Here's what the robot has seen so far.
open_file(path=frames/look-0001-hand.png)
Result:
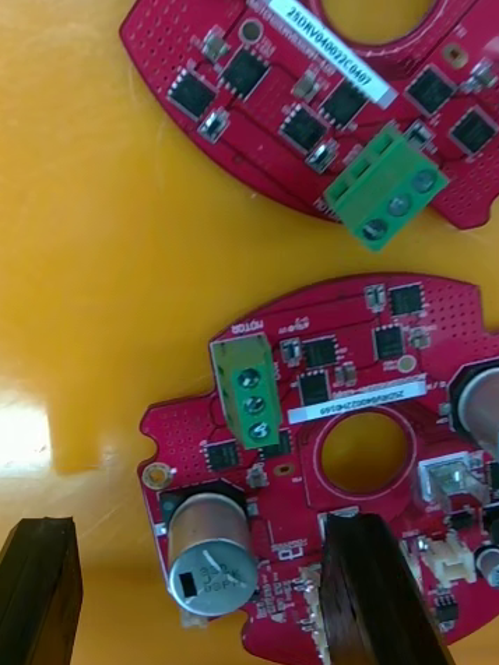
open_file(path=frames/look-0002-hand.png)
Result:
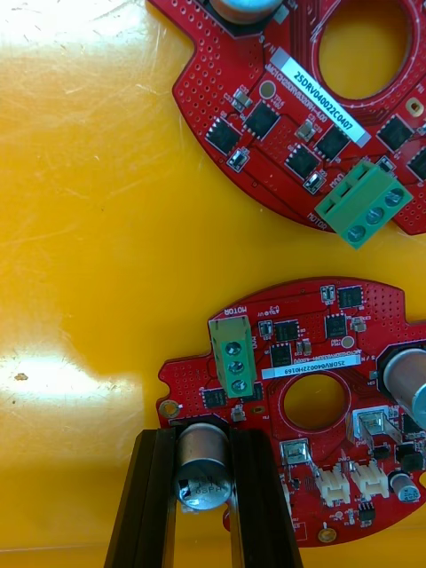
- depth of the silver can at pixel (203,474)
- about 89 mm
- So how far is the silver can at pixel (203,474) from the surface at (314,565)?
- about 80 mm
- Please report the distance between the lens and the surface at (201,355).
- about 100 mm
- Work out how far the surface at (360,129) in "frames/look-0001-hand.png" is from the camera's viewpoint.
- about 89 mm
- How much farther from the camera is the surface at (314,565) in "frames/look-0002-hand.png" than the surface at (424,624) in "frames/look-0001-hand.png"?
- 44 mm
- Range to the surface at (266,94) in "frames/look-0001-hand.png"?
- about 85 mm
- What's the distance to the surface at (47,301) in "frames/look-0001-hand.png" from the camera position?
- about 99 mm
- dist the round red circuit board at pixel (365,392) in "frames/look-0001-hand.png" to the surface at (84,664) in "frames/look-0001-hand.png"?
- about 100 mm
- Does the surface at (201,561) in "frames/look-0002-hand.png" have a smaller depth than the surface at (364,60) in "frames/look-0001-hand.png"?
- no
